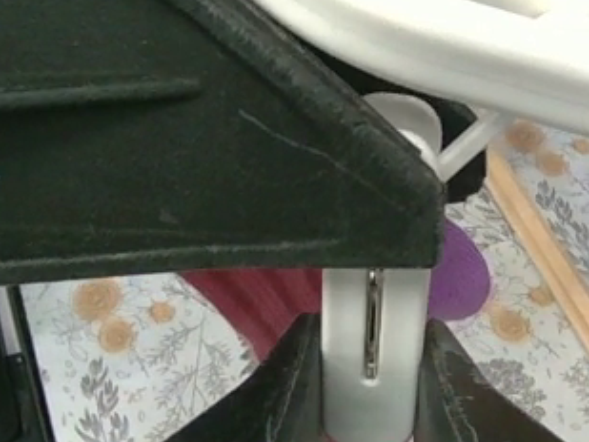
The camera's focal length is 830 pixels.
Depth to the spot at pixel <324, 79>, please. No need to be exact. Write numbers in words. ten centimetres
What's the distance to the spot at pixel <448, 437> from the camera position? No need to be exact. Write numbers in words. nine centimetres
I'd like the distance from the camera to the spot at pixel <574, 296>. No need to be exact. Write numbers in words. sixty-five centimetres
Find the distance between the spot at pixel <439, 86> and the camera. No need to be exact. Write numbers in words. ten centimetres
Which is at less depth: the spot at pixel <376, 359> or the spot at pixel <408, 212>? the spot at pixel <408, 212>
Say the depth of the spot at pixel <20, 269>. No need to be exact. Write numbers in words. twelve centimetres
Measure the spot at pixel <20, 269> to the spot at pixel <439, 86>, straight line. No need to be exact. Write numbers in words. six centimetres
